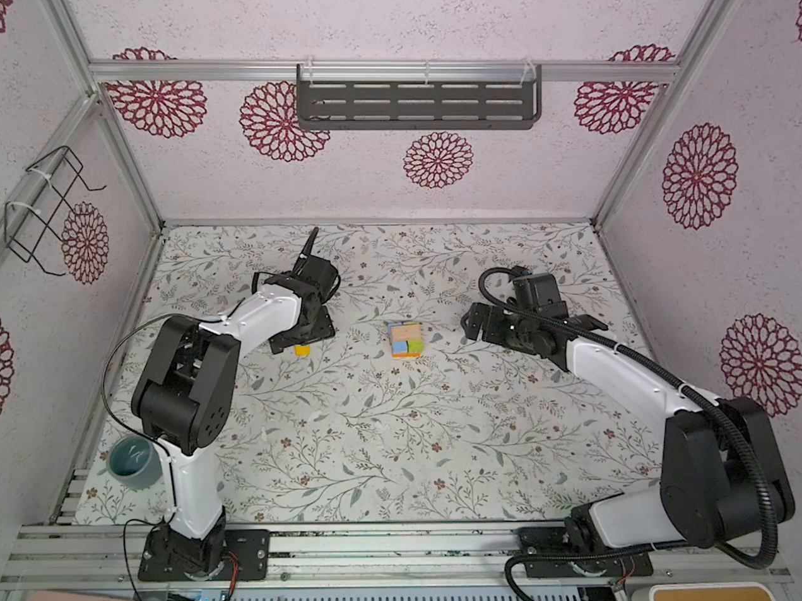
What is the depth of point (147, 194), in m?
1.199
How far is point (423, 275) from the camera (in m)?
1.130
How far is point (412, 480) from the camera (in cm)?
83.4
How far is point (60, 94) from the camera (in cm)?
88.9
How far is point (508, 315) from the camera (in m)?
0.819
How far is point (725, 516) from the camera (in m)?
0.434
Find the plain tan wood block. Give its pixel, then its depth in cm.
(409, 332), 96.9 cm
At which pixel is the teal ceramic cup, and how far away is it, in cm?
(132, 460), 83.9 cm
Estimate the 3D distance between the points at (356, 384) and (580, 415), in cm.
43.9
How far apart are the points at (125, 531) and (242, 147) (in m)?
0.794
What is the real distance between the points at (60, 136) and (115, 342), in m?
0.457
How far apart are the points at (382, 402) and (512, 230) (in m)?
0.591
